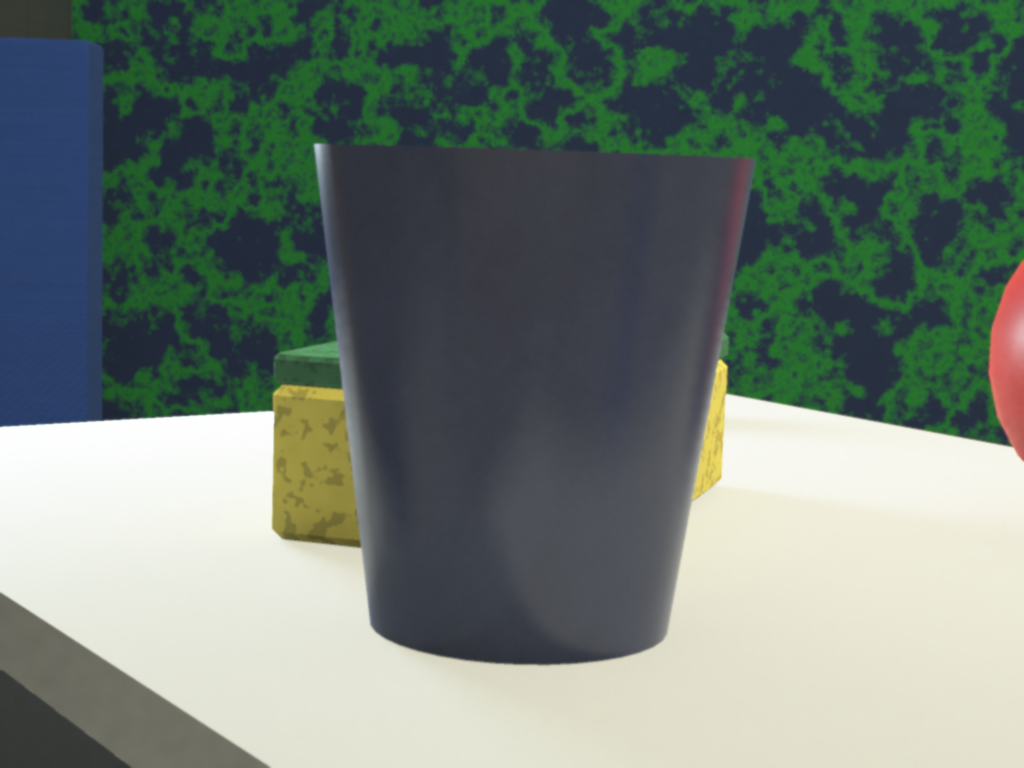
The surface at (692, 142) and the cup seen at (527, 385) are 3811 millimeters apart.
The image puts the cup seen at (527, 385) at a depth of 251 millimeters.
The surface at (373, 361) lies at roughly 261 millimeters from the camera.
